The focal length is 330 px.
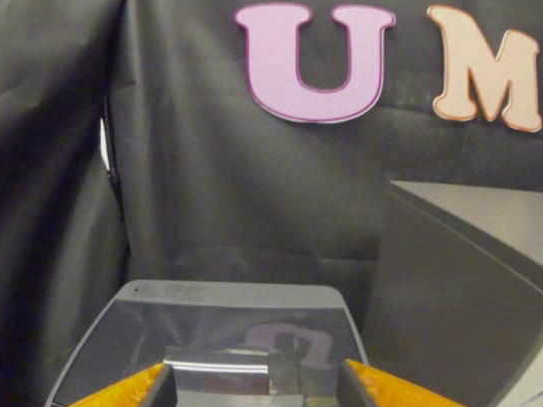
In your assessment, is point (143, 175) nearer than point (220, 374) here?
No

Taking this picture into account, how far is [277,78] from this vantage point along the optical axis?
51.9 centimetres

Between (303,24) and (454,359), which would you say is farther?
(303,24)

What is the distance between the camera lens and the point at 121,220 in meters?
0.581

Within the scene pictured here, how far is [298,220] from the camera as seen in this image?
0.574m

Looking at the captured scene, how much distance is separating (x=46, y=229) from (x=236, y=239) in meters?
0.326

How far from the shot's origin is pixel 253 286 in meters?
0.524

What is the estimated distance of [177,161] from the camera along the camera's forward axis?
552 mm

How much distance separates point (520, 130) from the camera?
495 mm

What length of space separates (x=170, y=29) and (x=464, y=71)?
52.4 centimetres

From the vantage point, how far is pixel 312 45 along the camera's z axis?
1.633 feet

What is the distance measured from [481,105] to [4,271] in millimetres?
816

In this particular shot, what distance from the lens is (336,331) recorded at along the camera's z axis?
416mm

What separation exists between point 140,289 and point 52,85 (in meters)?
0.407

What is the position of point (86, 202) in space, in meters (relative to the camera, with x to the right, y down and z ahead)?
(-0.324, -0.009, 0.517)

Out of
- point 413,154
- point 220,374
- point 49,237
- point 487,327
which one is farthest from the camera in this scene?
point 413,154

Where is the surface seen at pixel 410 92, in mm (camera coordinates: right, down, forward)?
(236, -224, 502)

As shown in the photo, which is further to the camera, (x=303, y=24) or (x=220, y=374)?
(x=303, y=24)

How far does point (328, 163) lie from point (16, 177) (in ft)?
1.589

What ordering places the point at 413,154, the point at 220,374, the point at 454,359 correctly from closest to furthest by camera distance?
the point at 454,359 < the point at 220,374 < the point at 413,154

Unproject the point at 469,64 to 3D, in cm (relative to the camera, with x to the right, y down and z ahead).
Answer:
(35.9, -30.1, 47.2)

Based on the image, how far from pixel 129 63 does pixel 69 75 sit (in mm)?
119

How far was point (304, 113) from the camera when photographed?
531 millimetres
